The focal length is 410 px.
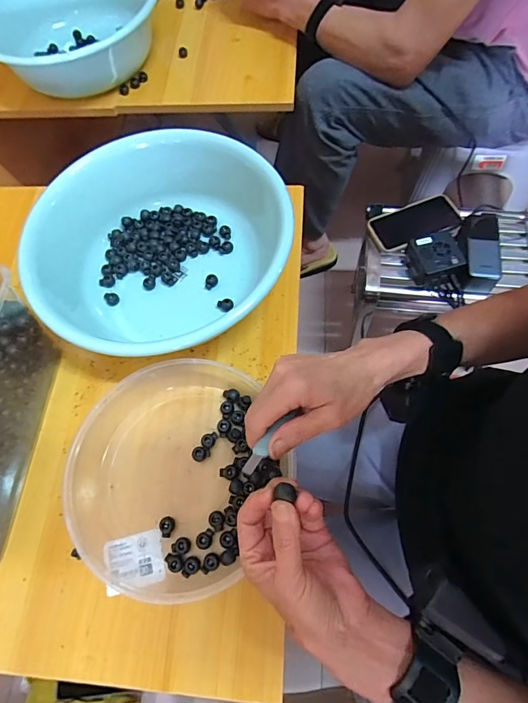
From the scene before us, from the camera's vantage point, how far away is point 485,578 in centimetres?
34.0

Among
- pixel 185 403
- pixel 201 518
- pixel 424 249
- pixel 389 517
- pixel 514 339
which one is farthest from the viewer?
pixel 424 249

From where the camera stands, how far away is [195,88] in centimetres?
72.5

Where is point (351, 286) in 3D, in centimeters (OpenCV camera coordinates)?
(23.0, -17.1, 108.8)

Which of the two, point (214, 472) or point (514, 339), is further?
point (214, 472)

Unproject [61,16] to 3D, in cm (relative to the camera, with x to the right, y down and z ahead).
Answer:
(-35.3, -58.4, 72.0)

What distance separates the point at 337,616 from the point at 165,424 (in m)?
0.27

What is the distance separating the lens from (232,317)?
0.42m

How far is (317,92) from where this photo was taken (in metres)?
0.66

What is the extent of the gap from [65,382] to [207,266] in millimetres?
228

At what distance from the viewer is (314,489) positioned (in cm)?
51.7

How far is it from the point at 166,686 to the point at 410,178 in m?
1.38

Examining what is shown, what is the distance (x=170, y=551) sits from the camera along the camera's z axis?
40.5 cm

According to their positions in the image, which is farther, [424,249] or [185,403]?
[424,249]

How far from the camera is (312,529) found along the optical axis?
0.30 metres

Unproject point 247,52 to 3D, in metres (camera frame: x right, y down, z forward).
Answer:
(-0.028, -0.513, 0.710)

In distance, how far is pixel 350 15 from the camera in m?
0.63

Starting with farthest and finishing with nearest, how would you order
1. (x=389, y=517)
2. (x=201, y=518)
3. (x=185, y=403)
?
(x=389, y=517)
(x=185, y=403)
(x=201, y=518)

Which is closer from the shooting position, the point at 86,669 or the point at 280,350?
the point at 86,669

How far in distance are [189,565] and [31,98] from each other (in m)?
0.80

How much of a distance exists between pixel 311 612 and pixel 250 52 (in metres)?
0.82

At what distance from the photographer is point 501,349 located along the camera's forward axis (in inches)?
14.25

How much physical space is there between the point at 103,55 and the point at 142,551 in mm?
704
